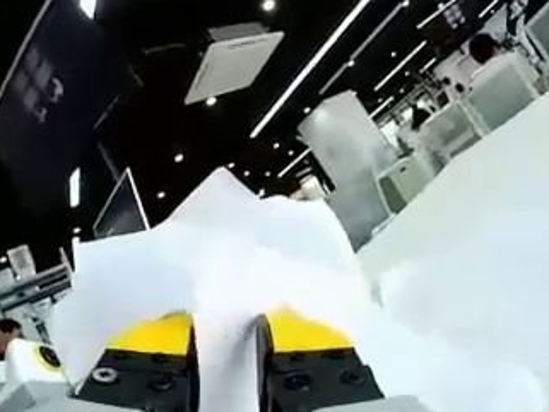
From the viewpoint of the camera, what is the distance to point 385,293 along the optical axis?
402 mm

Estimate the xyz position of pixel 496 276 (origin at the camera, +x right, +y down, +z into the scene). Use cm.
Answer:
(18.0, 6.2, 24.9)

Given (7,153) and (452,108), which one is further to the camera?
(452,108)

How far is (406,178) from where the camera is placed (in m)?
3.444

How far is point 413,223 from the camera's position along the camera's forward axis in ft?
2.134

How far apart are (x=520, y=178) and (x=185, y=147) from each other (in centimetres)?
504.5

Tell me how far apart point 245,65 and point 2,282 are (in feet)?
13.504

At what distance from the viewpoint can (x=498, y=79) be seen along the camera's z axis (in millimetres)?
1761

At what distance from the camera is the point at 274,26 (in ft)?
12.143

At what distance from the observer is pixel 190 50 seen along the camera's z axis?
10.766 feet

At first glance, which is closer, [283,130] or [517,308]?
[517,308]

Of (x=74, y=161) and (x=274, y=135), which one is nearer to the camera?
(x=74, y=161)

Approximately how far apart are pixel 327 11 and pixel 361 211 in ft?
9.047

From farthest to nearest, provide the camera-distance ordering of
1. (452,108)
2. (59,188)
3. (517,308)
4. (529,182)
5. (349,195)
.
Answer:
(452,108), (349,195), (59,188), (529,182), (517,308)

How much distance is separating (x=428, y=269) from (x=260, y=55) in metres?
3.543

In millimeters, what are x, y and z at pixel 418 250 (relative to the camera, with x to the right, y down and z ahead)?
(198, 65, 469)

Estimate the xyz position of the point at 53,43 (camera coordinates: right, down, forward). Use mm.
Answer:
(-508, -367, 659)

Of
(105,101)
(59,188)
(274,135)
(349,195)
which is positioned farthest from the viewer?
(274,135)

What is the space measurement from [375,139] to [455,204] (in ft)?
20.070

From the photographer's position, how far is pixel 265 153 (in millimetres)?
5751

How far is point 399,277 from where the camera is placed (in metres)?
0.421

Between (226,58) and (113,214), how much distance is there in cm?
279.3

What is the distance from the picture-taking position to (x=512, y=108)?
1.791 metres
